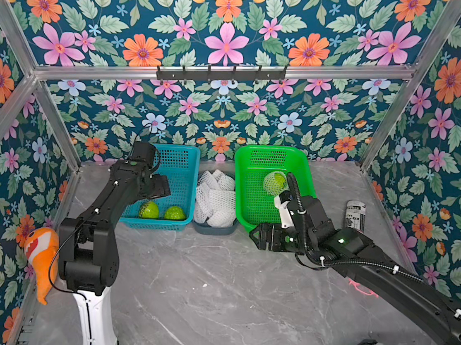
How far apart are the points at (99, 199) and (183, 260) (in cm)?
43.4
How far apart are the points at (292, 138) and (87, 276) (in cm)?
90.9
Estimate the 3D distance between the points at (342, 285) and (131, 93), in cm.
90.7
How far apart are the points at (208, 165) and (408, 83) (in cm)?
72.3
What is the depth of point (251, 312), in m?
0.86
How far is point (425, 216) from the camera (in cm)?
94.7
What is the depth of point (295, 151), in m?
1.15
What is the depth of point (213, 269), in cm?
94.2
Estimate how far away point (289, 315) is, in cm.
85.7
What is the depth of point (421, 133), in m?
0.96
